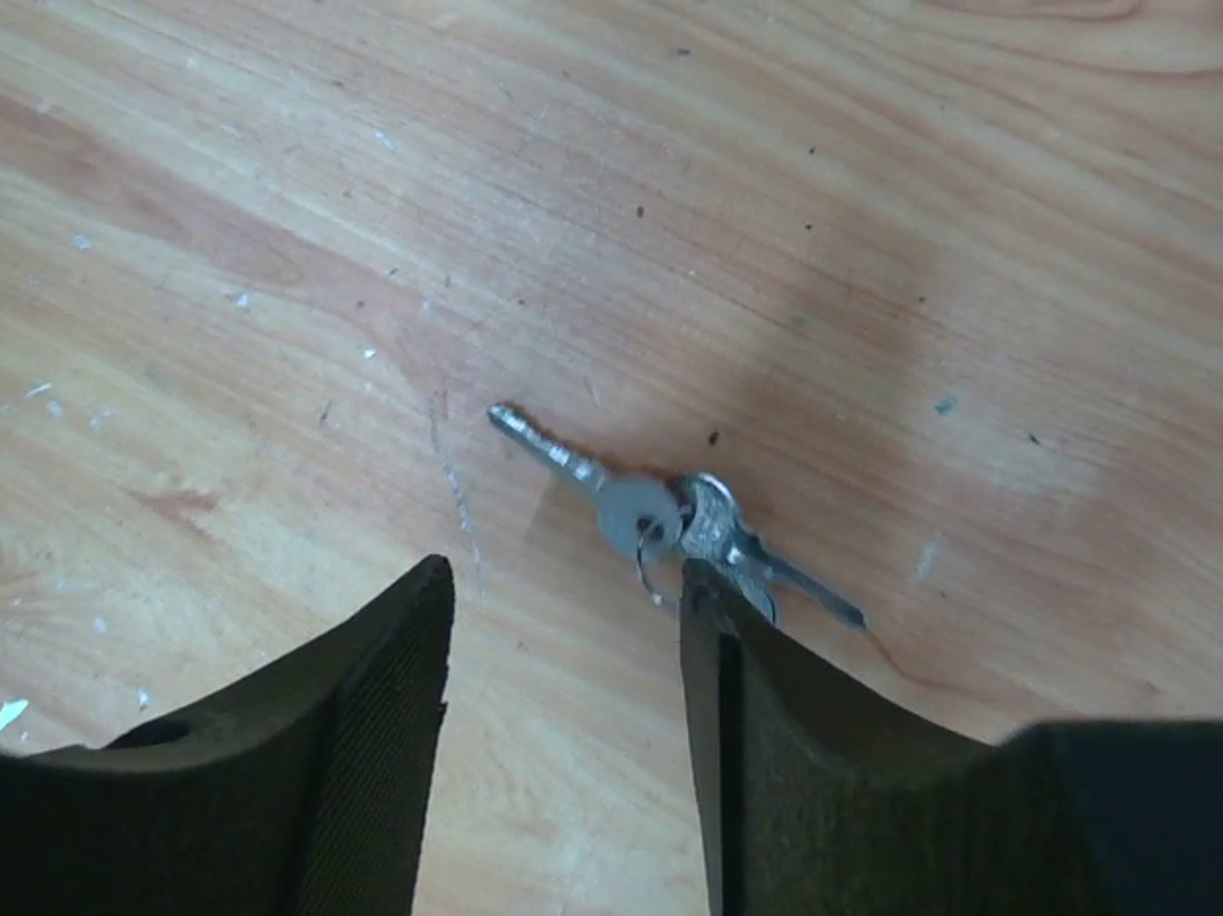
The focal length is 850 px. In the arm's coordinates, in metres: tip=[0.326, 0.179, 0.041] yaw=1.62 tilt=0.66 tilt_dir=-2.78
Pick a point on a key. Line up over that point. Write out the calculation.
Key: pixel (638, 506)
Going straight down, the gripper lands at: (598, 540)
Error right in the picture ~ 0.008 m
Error up in the picture ~ 0.009 m
Picture right, in the arm's axes = (cos(yaw), sin(yaw)) = (cos(1.62), sin(1.62)) = (-0.049, 0.999)
Picture up, in the arm's axes = (-sin(yaw), cos(yaw)) = (-0.999, -0.049)
Move = error right * picture right + error up * picture up = 0.008 * (-0.049, 0.999) + 0.009 * (-0.999, -0.049) = (-0.009, 0.008) m
New position = tip + move = (0.326, 0.179) + (-0.009, 0.008) = (0.317, 0.187) m
Length of the move = sqrt((-0.009)**2 + 0.008**2) = 0.012 m
Lined up to begin with (within 0.02 m)? 0.012 < 0.02, so yes
